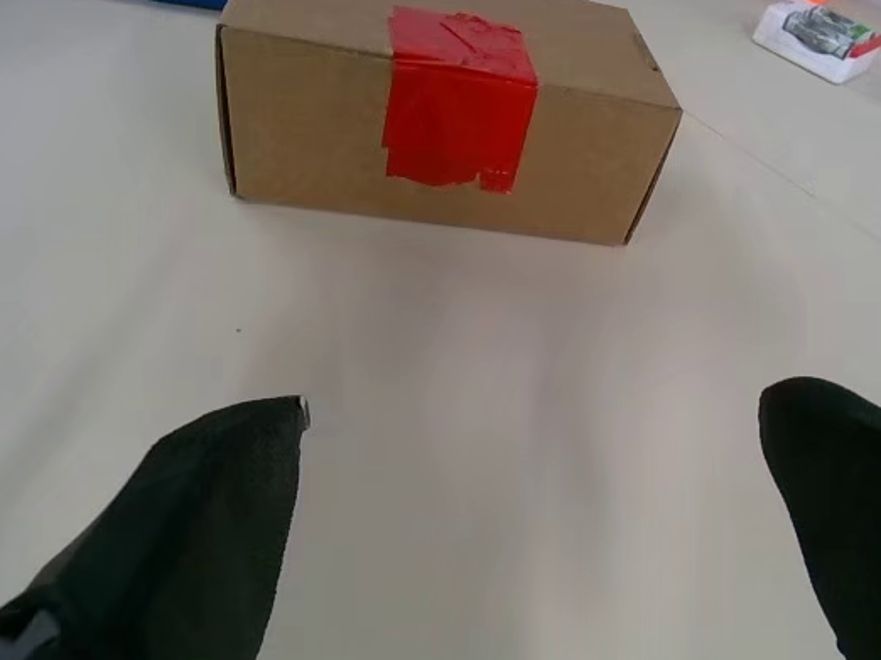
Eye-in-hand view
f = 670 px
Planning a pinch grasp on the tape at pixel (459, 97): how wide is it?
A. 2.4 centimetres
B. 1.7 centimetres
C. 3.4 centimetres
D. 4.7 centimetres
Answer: D. 4.7 centimetres
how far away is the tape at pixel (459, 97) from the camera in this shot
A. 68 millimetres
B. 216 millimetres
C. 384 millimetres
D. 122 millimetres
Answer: B. 216 millimetres
